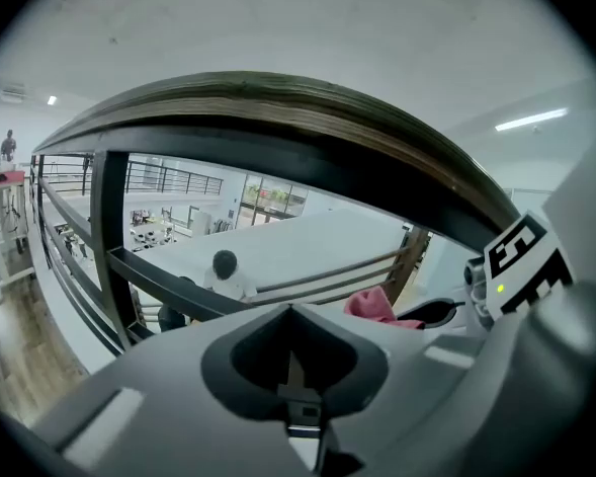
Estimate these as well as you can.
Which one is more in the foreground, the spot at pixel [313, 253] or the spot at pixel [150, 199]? the spot at pixel [313, 253]
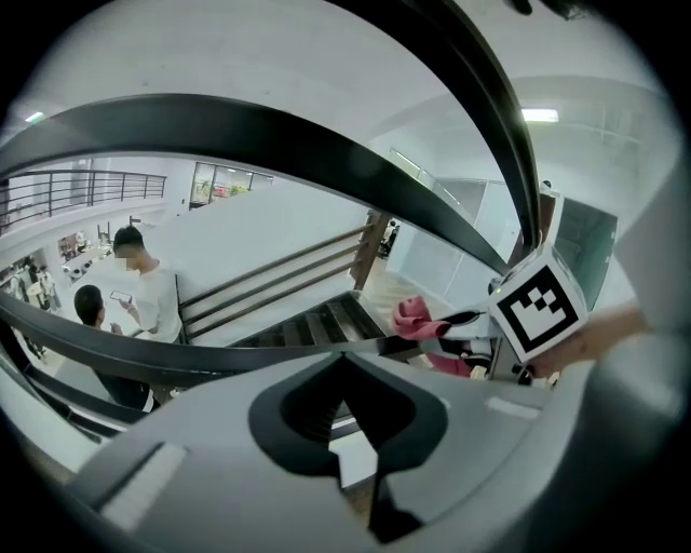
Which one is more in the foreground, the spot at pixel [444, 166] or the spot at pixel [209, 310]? the spot at pixel [209, 310]
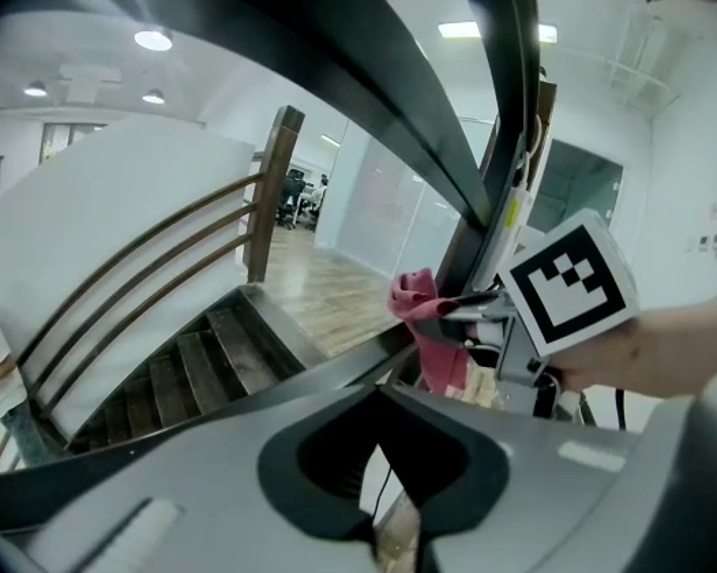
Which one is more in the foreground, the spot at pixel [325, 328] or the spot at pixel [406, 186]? the spot at pixel [325, 328]
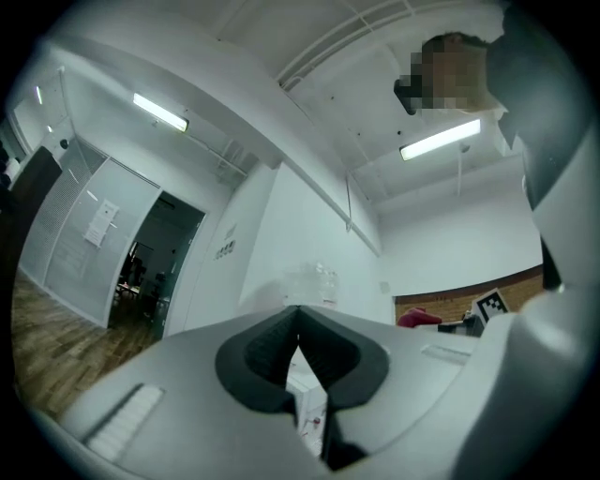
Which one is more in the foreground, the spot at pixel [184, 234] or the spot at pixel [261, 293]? the spot at pixel [261, 293]
